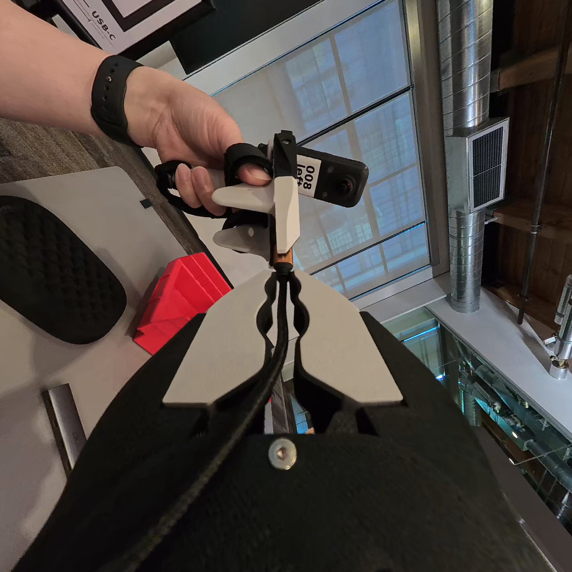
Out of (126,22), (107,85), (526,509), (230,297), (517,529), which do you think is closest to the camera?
(517,529)

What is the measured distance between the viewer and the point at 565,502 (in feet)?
10.015

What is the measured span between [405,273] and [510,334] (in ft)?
4.573

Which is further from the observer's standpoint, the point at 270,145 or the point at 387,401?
the point at 270,145

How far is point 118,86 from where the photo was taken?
0.191m

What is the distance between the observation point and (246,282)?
0.115m

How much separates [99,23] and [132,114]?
62.2cm

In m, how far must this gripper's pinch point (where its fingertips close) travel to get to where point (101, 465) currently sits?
0.111

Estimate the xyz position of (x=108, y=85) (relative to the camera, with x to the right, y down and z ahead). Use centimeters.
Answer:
(-14.1, -15.9, 19.0)

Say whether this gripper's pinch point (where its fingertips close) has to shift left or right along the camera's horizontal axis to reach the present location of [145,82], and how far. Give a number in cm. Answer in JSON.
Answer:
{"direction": "left", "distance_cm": 11.2}

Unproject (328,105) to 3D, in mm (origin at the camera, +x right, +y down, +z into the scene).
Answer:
(438, -1849, 2459)

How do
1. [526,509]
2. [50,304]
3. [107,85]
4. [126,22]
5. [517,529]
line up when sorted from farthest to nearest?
[126,22]
[526,509]
[50,304]
[107,85]
[517,529]

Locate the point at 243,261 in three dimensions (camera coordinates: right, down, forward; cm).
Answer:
(-54.1, -31.7, 305.6)

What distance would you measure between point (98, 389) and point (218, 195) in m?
0.287

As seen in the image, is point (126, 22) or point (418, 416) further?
point (126, 22)

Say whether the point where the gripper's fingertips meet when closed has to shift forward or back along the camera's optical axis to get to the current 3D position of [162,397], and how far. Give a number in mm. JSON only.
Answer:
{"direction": "back", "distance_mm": 80}

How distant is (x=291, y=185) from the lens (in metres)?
0.159

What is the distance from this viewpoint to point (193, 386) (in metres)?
0.068

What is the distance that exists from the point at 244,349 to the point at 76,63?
0.874ft

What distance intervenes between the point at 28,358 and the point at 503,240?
4110mm

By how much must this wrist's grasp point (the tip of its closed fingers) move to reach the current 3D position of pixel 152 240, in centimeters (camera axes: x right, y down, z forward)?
(-30.0, -9.6, 39.7)

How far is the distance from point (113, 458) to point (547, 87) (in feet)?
10.964

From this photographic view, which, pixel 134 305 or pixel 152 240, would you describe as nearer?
pixel 134 305

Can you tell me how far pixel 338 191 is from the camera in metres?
0.254

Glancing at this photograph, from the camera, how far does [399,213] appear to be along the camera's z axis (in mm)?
3153

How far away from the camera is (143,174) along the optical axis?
227.5 cm

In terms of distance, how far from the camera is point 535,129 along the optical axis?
2.173 meters
